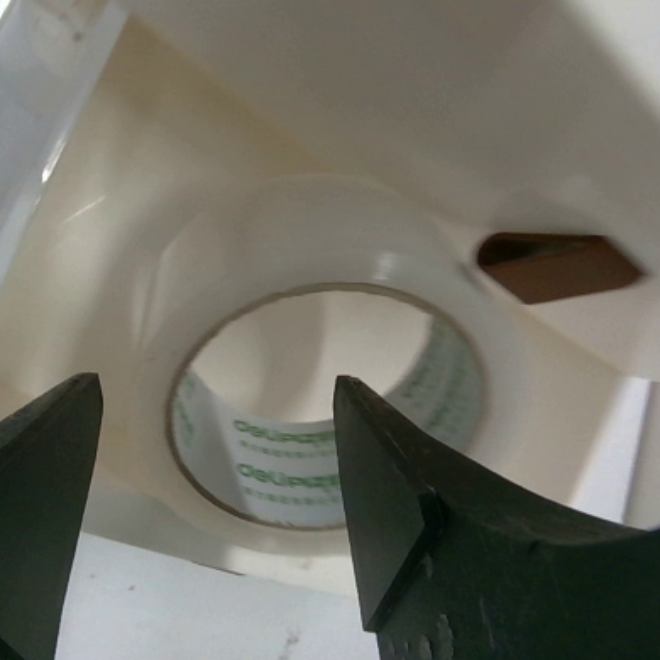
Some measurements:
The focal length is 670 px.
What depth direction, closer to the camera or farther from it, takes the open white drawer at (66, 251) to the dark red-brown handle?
Closer
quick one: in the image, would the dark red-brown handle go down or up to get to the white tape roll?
Down
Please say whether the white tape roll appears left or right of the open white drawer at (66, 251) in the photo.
Right
